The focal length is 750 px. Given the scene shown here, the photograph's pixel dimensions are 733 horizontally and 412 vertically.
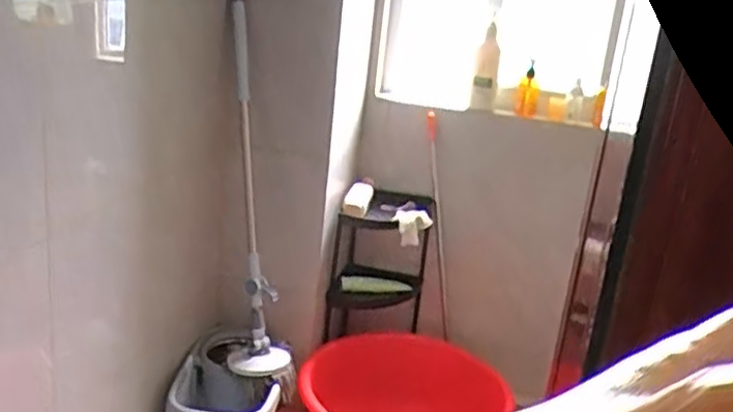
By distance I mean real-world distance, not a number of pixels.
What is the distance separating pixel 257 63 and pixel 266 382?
729mm

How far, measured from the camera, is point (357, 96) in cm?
174.2

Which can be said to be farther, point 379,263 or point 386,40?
point 379,263

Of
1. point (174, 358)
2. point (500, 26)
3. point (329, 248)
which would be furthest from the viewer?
point (174, 358)

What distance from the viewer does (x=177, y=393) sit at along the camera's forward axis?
1629 millimetres

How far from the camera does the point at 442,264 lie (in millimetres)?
2076

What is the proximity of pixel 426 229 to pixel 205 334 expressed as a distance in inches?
26.97

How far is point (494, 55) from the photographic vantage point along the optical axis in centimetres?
170.3

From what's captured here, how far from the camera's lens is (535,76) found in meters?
1.765

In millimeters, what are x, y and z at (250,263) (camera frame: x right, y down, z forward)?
(-281, 139, 1806)

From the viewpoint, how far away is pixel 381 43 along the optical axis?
1.749 meters

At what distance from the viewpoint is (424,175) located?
190.6cm

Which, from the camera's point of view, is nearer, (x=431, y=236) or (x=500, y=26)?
(x=500, y=26)

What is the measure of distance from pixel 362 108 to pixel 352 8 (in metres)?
0.275

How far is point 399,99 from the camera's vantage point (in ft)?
6.091

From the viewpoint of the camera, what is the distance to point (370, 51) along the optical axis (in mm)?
1716

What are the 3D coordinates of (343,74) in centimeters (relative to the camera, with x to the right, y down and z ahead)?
(-5.2, -29.3, 166.2)

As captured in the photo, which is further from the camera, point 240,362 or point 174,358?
point 174,358

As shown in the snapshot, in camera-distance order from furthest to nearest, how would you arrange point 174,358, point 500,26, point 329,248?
point 174,358, point 329,248, point 500,26

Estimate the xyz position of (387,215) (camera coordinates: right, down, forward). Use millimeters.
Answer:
(52, 24, 1825)

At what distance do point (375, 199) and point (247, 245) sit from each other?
34.0 centimetres

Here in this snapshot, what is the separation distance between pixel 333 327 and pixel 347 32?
0.847 meters

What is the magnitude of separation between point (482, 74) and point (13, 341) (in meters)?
1.110
